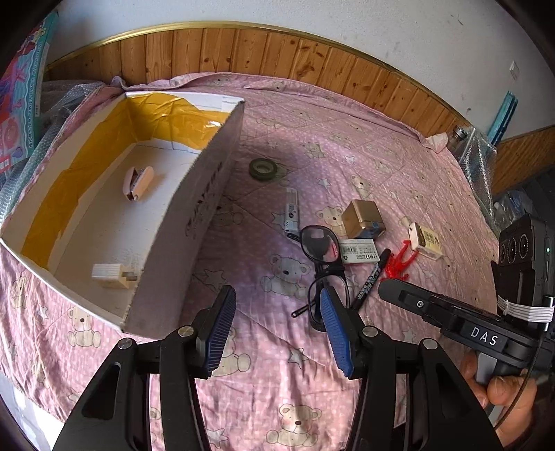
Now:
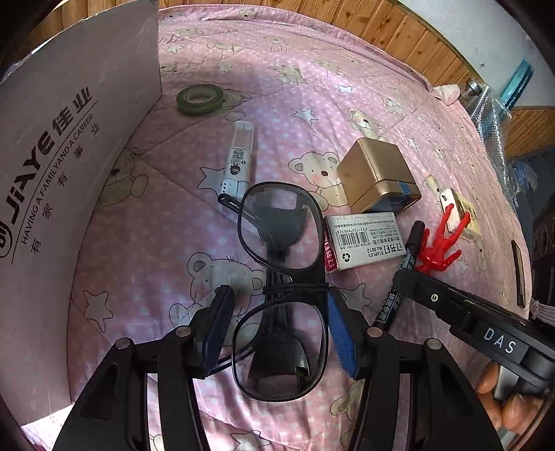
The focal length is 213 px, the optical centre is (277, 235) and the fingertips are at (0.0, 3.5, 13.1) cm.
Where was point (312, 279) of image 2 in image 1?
[337, 265]
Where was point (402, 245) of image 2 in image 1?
[377, 255]
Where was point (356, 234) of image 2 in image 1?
[350, 248]
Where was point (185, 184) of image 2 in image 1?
[264, 220]
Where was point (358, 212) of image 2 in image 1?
[351, 238]
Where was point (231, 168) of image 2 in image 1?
[289, 214]
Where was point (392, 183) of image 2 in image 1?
[368, 222]
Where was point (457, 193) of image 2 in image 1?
[422, 227]
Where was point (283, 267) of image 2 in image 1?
[323, 261]
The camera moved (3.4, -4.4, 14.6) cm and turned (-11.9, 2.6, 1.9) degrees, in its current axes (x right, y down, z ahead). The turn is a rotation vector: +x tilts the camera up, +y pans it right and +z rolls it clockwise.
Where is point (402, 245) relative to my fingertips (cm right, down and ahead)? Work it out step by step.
Same point in image 1: (377, 255)
Lens distortion: significant, but it mostly cancels in the depth
With the camera's turn undone = (377, 255) rotated by (11.9, -2.6, -1.9) degrees = (366, 208)
Shift in y = 208 - 245 = -37 px
Pixels from centre = 208 - 235 = -27 px
Depth = (focal length * move down - pixels from centre * move ahead) / shift = (213 * (-4.4) - (-27) * 14.6) / (-37) = (-937.2 - (-394.2)) / (-37) = -543 / (-37) = 14.7 cm
Right of the camera: about 9.8 cm
Down from the camera: about 0.8 cm
Offset = (right, down, depth) - fingertips = (9.8, 0.8, 14.7) - (0.0, 3.5, 13.1) = (9.8, -2.7, 1.6) cm
If I closed now, would that point be between the fingertips? no
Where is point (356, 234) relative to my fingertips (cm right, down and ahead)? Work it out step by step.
Same point in image 1: (350, 248)
Lens distortion: small
With the camera's turn undone = (350, 248) rotated by (11.9, -2.6, -1.9) degrees = (340, 201)
Shift in y = 201 - 234 = -33 px
Pixels from centre = 201 - 235 = -34 px
Depth = (focal length * move down - pixels from centre * move ahead) / shift = (213 * (-4.4) - (-34) * 14.6) / (-33) = (-937.2 - (-496.4)) / (-33) = -440.8 / (-33) = 13.4 cm
Right of the camera: about 5.2 cm
Down from the camera: about 0.0 cm
Offset = (right, down, depth) - fingertips = (5.2, 0.0, 13.4) - (0.0, 3.5, 13.1) = (5.2, -3.5, 0.3) cm
If I closed now, would that point be between the fingertips? no
